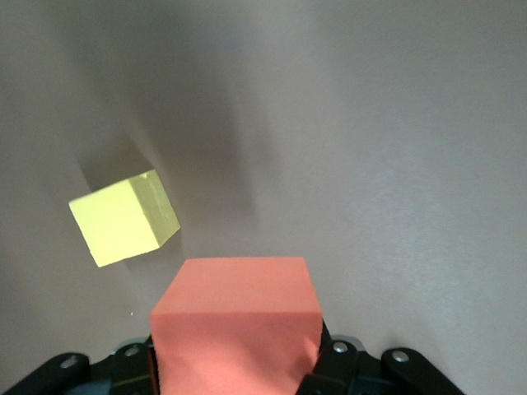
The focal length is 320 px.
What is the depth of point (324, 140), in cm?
28.3
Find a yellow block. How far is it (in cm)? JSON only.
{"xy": [123, 218], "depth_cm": 26.0}
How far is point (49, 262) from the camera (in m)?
0.35
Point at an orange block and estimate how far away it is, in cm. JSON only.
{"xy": [235, 325], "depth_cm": 10.6}
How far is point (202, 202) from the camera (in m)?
0.31
